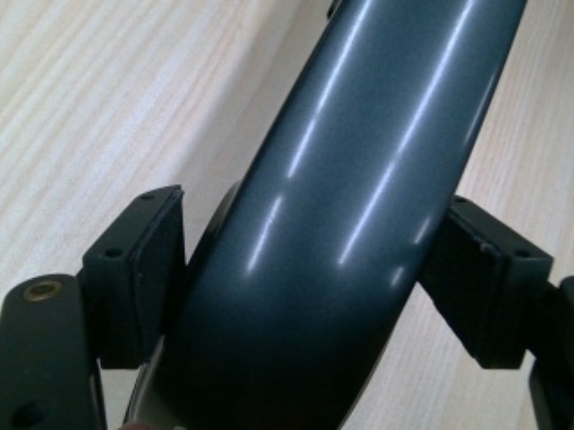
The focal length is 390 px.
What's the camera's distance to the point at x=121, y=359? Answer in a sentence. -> Its depth is about 7.3 centimeters.
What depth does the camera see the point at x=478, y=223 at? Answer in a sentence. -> It's roughly 8.5 centimeters from the lens.
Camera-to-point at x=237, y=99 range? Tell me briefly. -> Roughly 15.8 centimeters.
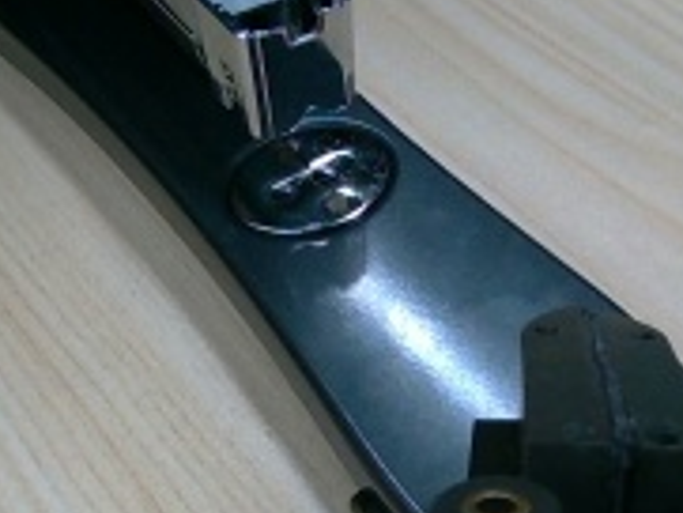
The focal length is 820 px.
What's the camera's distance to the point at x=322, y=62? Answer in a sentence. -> Its depth is about 12.9 centimeters.
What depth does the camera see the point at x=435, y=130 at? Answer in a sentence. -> It's roughly 17.0 centimeters from the lens.
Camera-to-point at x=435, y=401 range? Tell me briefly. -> Roughly 9.5 centimeters.
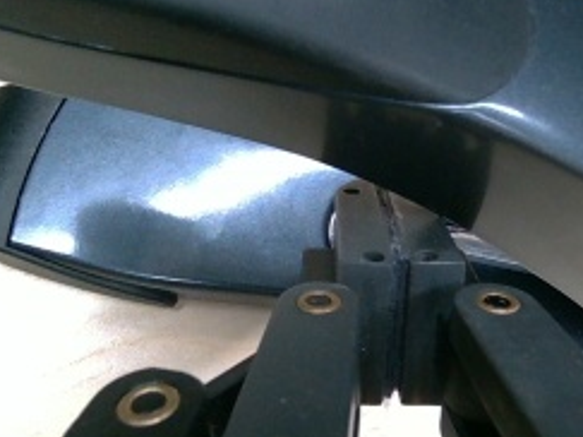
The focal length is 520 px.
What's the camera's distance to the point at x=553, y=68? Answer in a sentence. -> Its depth is about 6.8 centimeters.
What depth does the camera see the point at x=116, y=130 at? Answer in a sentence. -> It's roughly 13.6 centimeters from the lens.
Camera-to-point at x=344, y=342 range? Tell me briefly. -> Roughly 6.7 centimeters.
